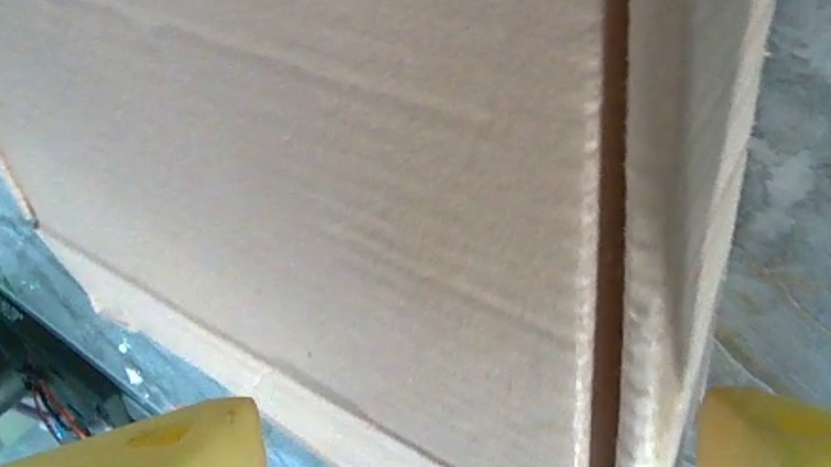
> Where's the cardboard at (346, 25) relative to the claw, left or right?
left
